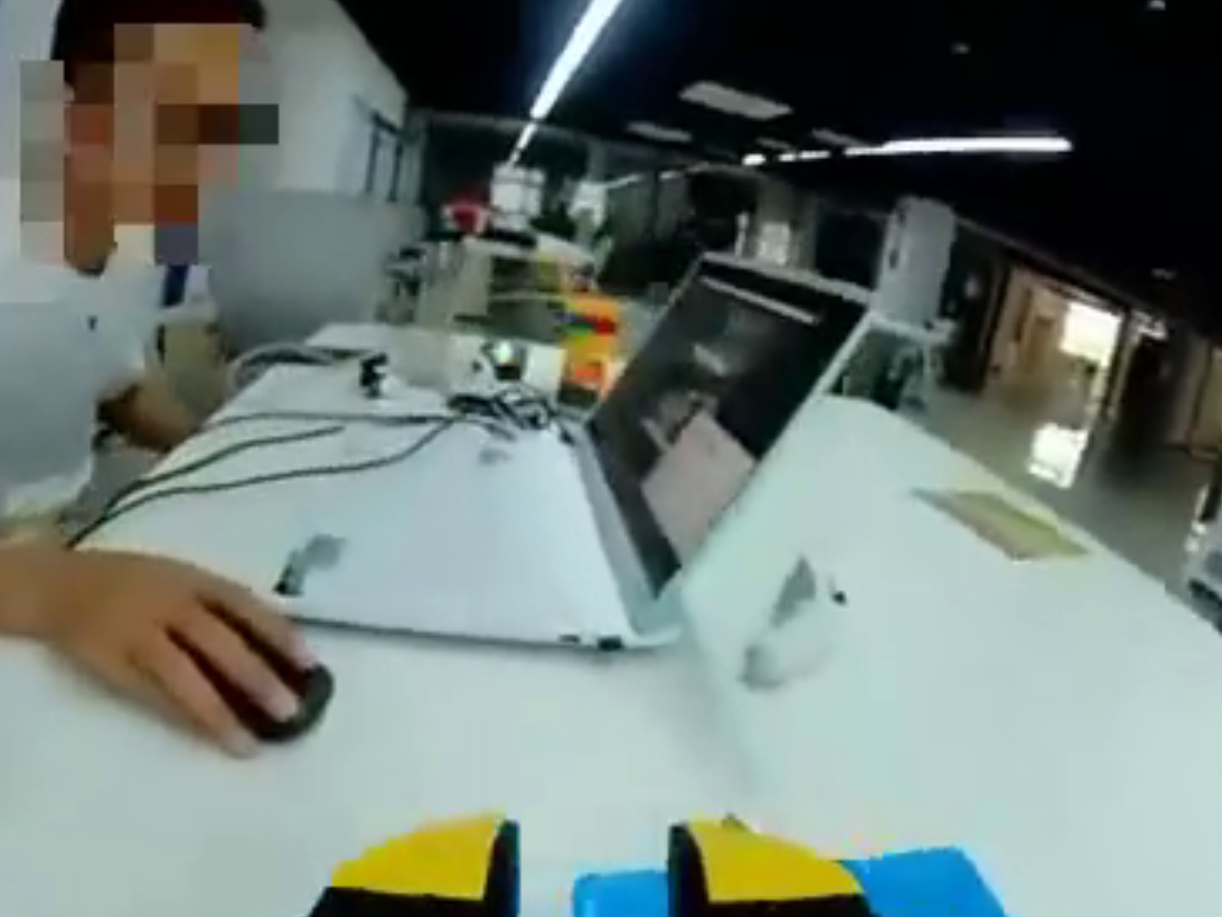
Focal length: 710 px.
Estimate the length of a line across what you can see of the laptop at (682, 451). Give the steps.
Physical size ≈ 31.5 cm
Edge pixels: (390, 630), (854, 346)
Apparent size = sqrt((854 - 390)^2 + (630 - 346)^2) = 544 px
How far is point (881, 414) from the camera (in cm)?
138.3
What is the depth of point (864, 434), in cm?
117.2
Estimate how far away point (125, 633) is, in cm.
29.3
